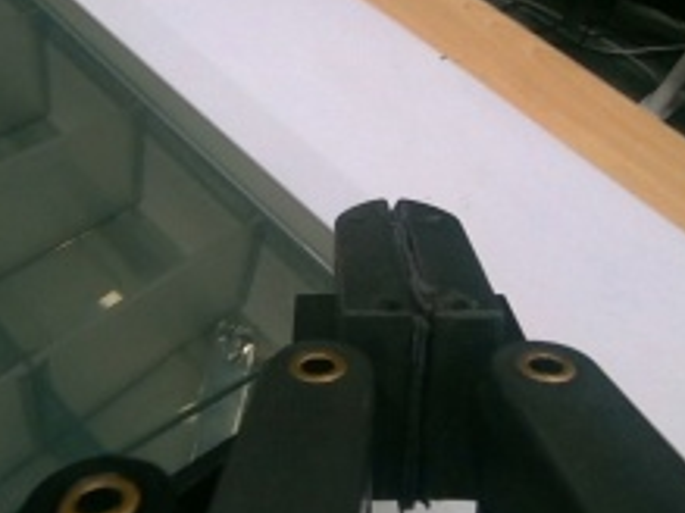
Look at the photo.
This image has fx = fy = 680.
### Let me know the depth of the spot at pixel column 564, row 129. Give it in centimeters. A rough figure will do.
Somewhere near 33 cm.

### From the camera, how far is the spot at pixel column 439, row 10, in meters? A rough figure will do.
The spot at pixel column 439, row 10 sits about 0.37 m away.

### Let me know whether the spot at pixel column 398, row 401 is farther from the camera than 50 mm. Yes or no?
yes

